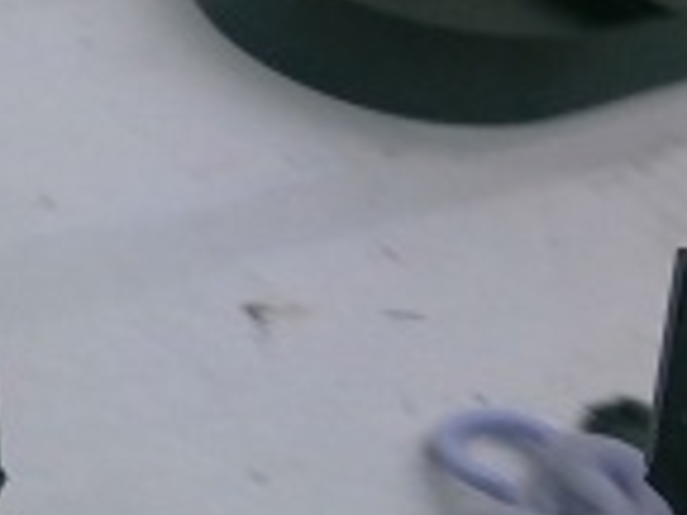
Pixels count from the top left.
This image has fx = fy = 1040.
Q: Let me know the depth of the spot at pixel (441, 78).
A: 29 centimetres.
Q: How far away does the spot at pixel (50, 369) sit from the point where this was shot?
A: 20 centimetres.
Q: Determine the distance from the spot at pixel (441, 78) to the spot at pixel (21, 312).
A: 14 centimetres.
Q: Find out if the spot at pixel (164, 503) is farther than 40 centimetres from the camera
A: No.
Q: If I'm looking through this camera, how far away is the spot at pixel (21, 312)?
A: 21 centimetres.
Q: Depth of the spot at pixel (493, 402) from the viewer?
A: 22 centimetres.
Q: How far does the camera sit from the spot at pixel (11, 159)?
A: 25 centimetres.
